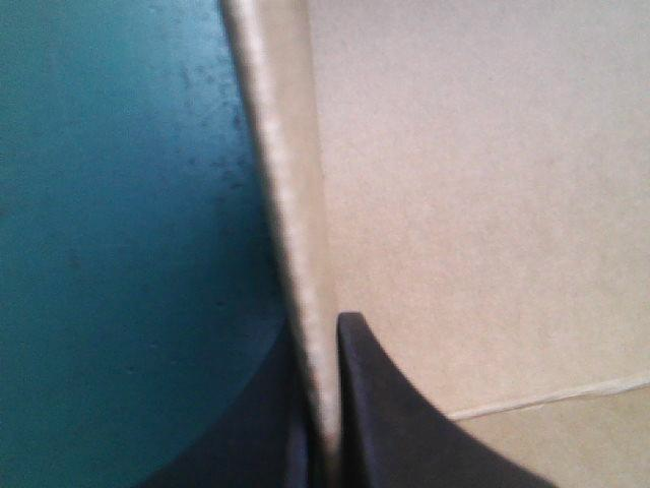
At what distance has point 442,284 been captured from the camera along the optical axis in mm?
201

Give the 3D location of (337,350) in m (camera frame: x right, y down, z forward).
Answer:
(0.003, 0.026, 0.101)

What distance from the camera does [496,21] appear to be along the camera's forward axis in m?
0.187

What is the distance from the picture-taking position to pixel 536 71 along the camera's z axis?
0.626ft

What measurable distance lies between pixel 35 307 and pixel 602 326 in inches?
8.88

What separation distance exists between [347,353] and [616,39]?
17.0cm

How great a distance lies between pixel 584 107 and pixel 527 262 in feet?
0.209

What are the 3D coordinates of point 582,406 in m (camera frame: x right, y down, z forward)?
(0.109, 0.078, 0.212)

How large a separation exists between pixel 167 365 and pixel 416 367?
10.0 cm

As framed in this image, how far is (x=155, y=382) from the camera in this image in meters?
0.199

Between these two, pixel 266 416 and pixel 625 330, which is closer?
pixel 266 416

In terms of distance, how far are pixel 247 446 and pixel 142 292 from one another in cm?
14.1

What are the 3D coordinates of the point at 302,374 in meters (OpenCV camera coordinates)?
(-0.003, 0.027, 0.088)

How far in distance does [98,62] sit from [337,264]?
0.384ft

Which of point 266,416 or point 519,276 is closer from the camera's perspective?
point 266,416

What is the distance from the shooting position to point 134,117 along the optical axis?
0.624 feet

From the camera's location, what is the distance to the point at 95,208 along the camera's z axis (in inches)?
7.50

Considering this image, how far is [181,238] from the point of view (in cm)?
19.5

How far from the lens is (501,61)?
189 mm

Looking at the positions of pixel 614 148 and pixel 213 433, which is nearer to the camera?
pixel 213 433

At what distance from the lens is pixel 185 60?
0.628 ft
